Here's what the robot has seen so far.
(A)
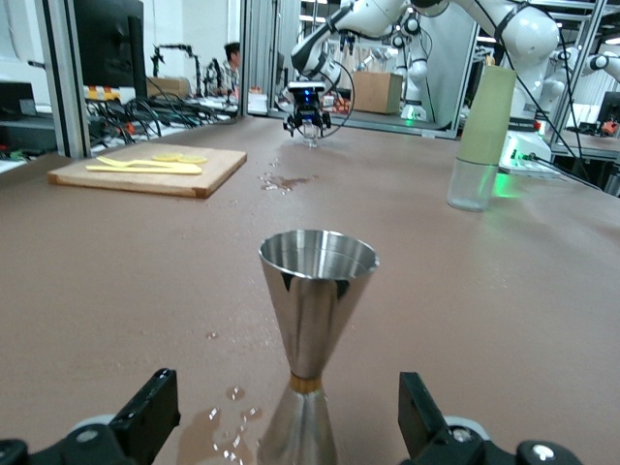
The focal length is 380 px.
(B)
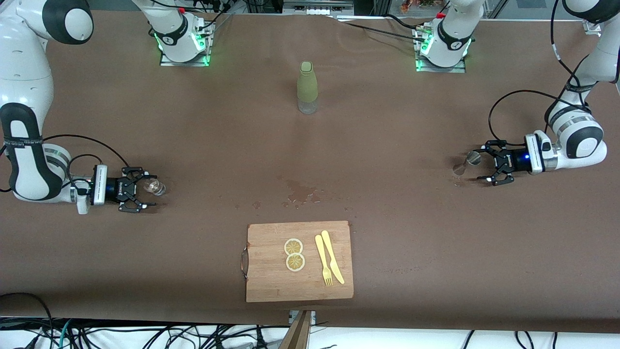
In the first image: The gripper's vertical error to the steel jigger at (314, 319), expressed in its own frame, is 33 millimeters up.
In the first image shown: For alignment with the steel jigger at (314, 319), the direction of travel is right.
